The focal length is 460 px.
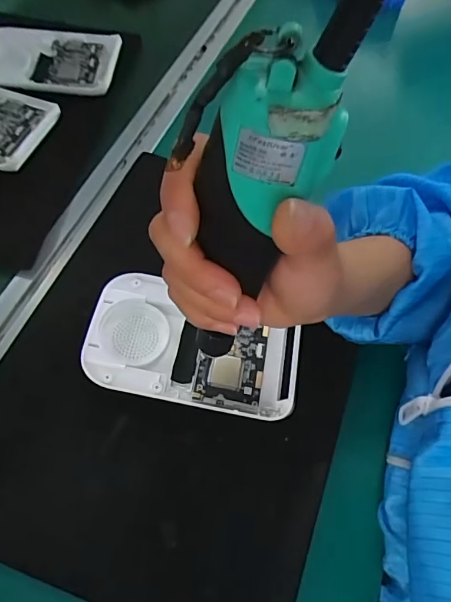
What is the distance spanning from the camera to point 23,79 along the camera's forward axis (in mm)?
468

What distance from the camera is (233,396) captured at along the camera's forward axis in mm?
329

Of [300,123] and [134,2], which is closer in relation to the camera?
[300,123]

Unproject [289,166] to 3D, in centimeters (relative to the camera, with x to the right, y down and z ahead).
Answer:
(2.1, -4.5, 15.4)

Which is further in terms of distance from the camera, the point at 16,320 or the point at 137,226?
the point at 137,226

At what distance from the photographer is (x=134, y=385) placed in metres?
0.319

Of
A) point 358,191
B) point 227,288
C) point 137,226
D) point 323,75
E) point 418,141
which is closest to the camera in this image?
point 323,75

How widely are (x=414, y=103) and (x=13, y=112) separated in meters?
0.660

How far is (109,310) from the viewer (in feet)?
1.127

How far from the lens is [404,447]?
0.294 meters

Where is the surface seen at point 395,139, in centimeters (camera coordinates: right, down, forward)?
(31.3, -29.7, 85.4)

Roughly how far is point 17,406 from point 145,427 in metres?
0.088

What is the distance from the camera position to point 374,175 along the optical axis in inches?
35.74

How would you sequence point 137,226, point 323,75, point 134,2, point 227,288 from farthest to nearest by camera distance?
point 134,2 → point 137,226 → point 227,288 → point 323,75

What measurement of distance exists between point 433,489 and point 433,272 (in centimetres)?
12.9

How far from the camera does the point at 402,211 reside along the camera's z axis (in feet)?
0.987

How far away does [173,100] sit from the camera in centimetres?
50.3

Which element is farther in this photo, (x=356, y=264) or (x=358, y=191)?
(x=358, y=191)

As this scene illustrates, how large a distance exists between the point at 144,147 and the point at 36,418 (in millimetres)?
296

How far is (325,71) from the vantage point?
5.48 inches

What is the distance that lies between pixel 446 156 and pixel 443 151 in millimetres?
14

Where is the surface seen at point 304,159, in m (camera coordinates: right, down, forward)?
(0.026, -0.047, 0.153)

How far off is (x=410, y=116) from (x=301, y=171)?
2.559ft
